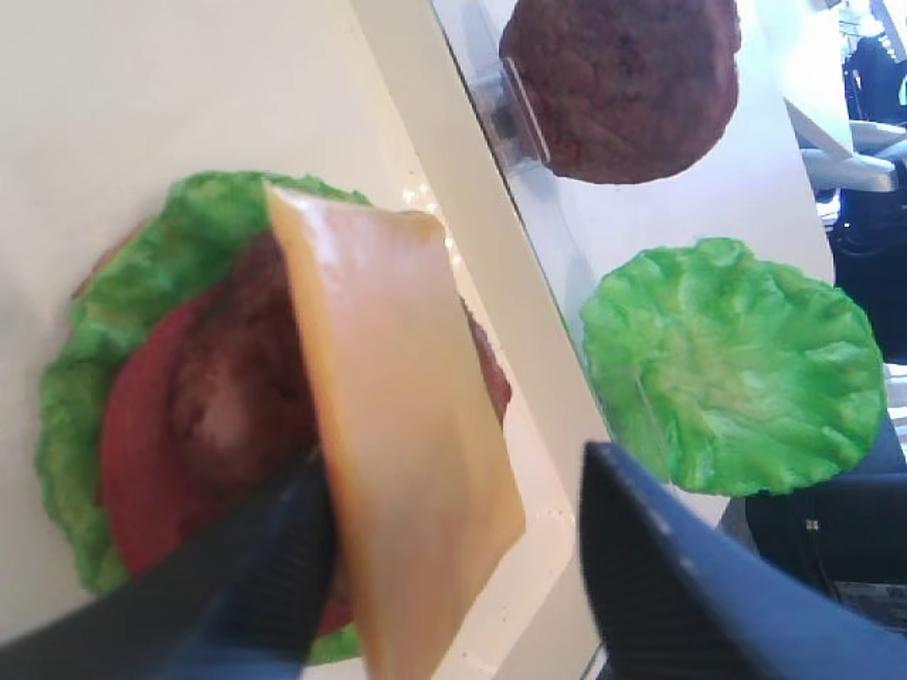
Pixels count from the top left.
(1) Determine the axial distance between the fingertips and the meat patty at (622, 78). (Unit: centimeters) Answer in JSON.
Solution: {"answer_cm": 15.6}
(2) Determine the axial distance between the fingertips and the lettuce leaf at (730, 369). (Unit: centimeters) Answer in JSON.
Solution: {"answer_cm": 14.8}
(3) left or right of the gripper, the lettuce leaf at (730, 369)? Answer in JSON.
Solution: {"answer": "right"}
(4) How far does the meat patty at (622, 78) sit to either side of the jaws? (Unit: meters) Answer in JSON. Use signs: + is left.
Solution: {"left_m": -0.060}
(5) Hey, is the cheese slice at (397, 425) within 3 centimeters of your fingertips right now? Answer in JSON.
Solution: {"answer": true}
